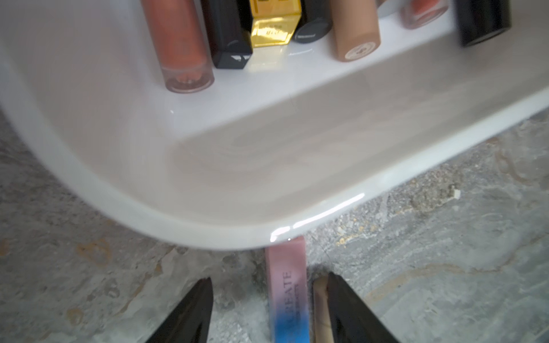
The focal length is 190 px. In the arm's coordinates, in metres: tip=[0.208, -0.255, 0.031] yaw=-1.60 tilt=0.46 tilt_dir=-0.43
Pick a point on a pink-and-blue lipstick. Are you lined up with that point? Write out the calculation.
Pink-and-blue lipstick: at (286, 285)
Spot straight below the gripper: (269, 282)
Error right in the picture ≈ 0.009 m
Error up in the picture ≈ -0.003 m
Picture right, in the arm's axes = (cos(yaw), sin(yaw)) = (cos(-1.60), sin(-1.60)) = (-0.029, -1.000)
Picture up, in the arm's axes = (-sin(yaw), cos(yaw)) = (1.000, -0.029)
Move = error right · picture right + error up · picture up = 0.009 · (-0.029, -1.000) + (-0.003) · (1.000, -0.029) = (-0.003, -0.009) m
New position = tip + move = (0.208, -0.255) + (-0.003, -0.009) = (0.205, -0.264) m
Distance to move = √((-0.003)² + (-0.009)²) = 0.009 m
Lined up (within 0.02 m)? 0.009 < 0.02, so yes
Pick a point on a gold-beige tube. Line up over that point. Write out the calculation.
Gold-beige tube: at (319, 299)
Spot straight below the gripper: (269, 282)
Error right in the picture ≈ 0.032 m
Error up in the picture ≈ -0.017 m
Picture right, in the arm's axes = (cos(yaw), sin(yaw)) = (cos(-1.60), sin(-1.60)) = (-0.029, -1.000)
Picture up, in the arm's axes = (-sin(yaw), cos(yaw)) = (1.000, -0.029)
Move = error right · picture right + error up · picture up = 0.032 · (-0.029, -1.000) + (-0.017) · (1.000, -0.029) = (-0.018, -0.032) m
New position = tip + move = (0.208, -0.255) + (-0.018, -0.032) = (0.190, -0.287) m
Distance to move = √((-0.018)² + (-0.032)²) = 0.037 m
Lined up before moving (within 0.02 m)? 0.037 ≥ 0.02, so no
